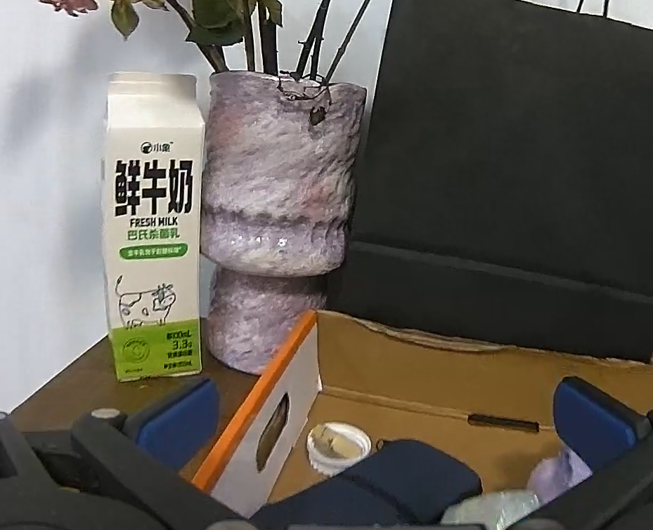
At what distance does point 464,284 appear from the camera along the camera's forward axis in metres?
0.379

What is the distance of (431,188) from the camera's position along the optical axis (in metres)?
0.370

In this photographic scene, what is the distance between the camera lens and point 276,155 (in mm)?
364

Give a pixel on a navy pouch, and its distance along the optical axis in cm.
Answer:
(390,480), 27.7 cm

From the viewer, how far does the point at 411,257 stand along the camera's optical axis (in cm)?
38.3

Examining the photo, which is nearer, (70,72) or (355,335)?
(355,335)

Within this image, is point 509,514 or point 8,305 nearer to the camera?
point 509,514

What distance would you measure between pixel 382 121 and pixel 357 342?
0.166 m

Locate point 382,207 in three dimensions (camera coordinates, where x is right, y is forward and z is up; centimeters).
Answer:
(4.1, 38.0, 4.2)

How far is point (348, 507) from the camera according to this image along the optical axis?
25.0cm

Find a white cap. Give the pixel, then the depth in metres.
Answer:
(339, 445), 0.325 metres

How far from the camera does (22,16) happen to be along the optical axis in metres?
0.509

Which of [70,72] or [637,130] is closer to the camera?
[637,130]

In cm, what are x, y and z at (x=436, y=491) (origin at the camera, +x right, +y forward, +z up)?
(5.9, 27.0, -12.7)

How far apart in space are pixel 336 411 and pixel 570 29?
1.092 feet

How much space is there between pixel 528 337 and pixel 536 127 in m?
0.158

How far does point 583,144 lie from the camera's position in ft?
1.097

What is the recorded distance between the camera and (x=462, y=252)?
0.376 metres

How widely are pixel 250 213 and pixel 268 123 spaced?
0.066 metres
